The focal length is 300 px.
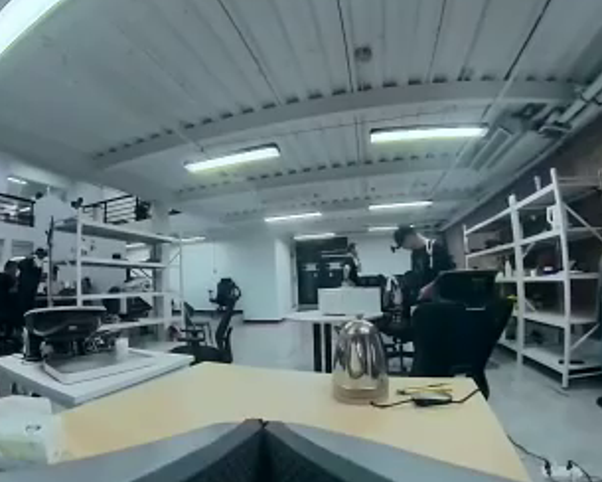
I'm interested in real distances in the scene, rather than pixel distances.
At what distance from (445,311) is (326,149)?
320.1 centimetres

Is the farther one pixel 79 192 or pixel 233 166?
pixel 79 192

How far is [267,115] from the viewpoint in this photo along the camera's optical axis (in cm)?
293.3

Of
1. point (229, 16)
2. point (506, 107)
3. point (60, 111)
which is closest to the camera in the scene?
point (229, 16)

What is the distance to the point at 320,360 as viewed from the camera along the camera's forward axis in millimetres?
2738

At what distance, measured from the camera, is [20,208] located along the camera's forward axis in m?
5.998

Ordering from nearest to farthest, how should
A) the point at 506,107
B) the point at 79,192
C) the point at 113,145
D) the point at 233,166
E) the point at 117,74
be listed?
the point at 117,74 < the point at 506,107 < the point at 113,145 < the point at 233,166 < the point at 79,192

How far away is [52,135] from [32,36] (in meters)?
1.618

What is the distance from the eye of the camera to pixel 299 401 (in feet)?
2.361

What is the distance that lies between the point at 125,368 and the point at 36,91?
109.03 inches

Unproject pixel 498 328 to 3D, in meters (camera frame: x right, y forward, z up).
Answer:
(0.935, 1.246, -0.388)

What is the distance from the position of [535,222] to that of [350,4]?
10.752 feet

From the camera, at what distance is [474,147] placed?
3672mm

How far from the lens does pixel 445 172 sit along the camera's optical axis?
4.469 metres

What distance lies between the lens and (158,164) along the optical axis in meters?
4.002

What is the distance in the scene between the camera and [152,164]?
398.7 cm

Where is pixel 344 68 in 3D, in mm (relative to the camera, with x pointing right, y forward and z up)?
(392, 2434, 1490)

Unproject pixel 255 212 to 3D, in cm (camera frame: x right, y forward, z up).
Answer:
(-83.9, 552.1, 54.4)

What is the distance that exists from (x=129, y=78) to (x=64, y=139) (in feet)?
4.852

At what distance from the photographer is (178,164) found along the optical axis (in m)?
4.095

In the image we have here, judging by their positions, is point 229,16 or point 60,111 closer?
point 229,16

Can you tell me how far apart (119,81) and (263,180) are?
2869 mm

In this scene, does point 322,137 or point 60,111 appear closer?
point 60,111
